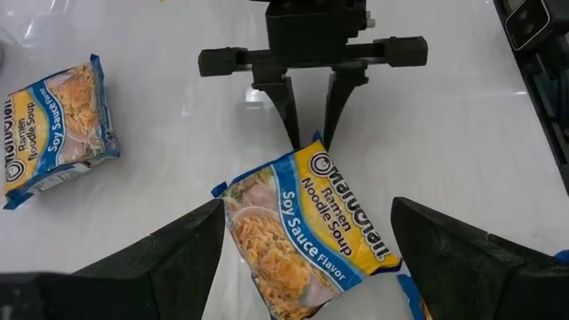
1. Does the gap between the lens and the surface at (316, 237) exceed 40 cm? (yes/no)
No.
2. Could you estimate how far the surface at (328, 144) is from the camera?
It's about 27.3 cm away.
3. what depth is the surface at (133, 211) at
Close to 27.5 cm.
